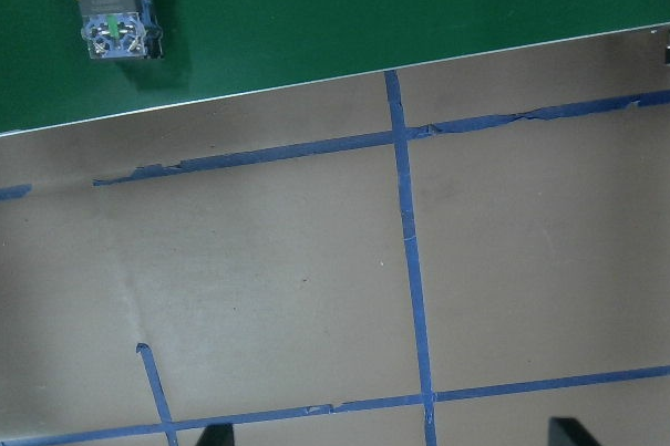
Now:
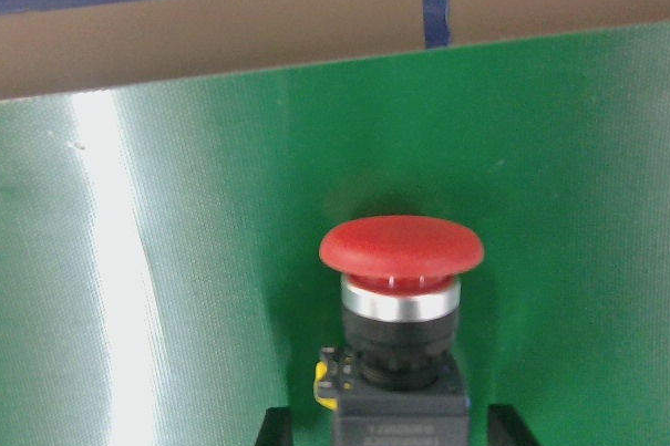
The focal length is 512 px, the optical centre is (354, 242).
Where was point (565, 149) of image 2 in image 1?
out of view
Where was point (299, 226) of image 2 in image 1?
out of view
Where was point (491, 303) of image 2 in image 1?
out of view
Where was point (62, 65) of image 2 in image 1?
out of view
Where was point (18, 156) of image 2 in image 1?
out of view
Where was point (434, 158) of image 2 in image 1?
out of view
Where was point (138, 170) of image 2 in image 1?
out of view
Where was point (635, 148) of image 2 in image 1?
out of view
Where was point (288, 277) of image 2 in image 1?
out of view
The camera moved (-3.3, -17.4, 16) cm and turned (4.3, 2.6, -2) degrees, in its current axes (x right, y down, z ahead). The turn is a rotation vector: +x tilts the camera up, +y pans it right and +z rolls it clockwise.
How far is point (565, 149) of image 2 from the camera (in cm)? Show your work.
In image 1: out of view, so can't triangulate
Estimated depth: about 13.6 cm
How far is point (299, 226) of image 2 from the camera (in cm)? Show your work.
In image 1: out of view, so can't triangulate
Estimated depth: about 14.0 cm
